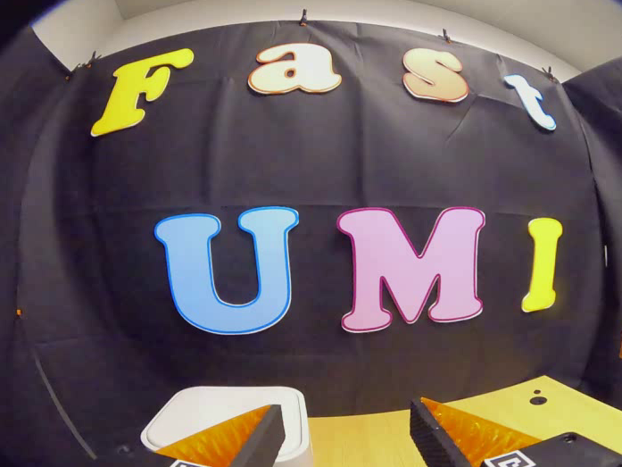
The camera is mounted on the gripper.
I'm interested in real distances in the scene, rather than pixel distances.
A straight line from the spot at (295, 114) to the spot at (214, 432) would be 67.8 cm long.
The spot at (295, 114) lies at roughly 62.7 cm from the camera.
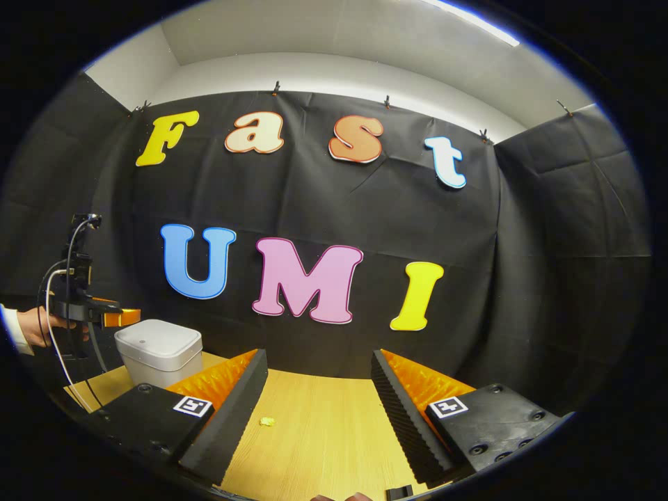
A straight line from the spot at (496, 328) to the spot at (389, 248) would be 60.5 cm long.
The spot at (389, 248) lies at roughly 73.1 cm from the camera.
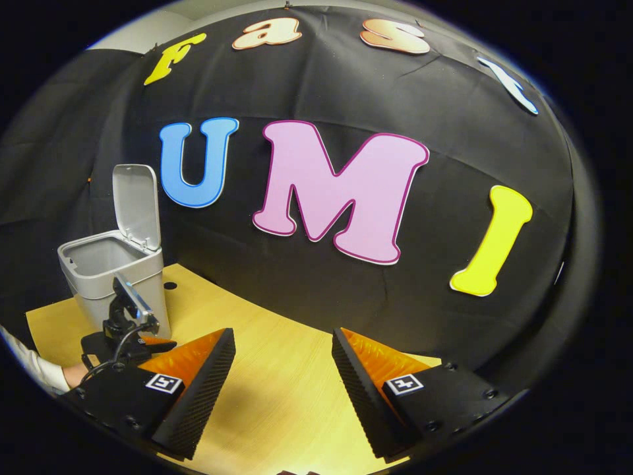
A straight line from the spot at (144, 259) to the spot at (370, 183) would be 47.9 cm long.
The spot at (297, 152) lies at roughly 40.6 cm from the camera.
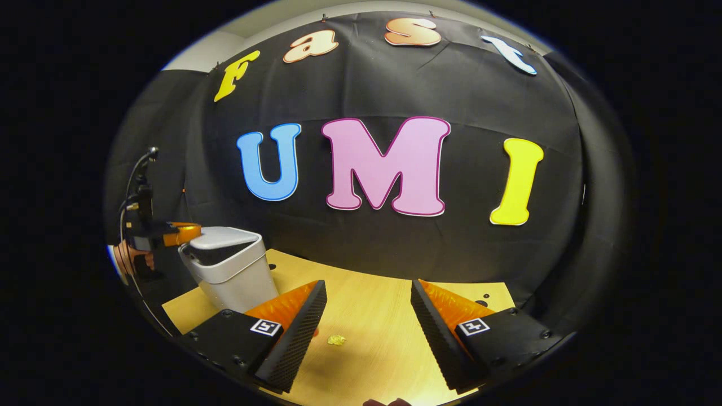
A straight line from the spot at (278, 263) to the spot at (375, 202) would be 59.9 cm long.
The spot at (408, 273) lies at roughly 60.3 cm from the camera.
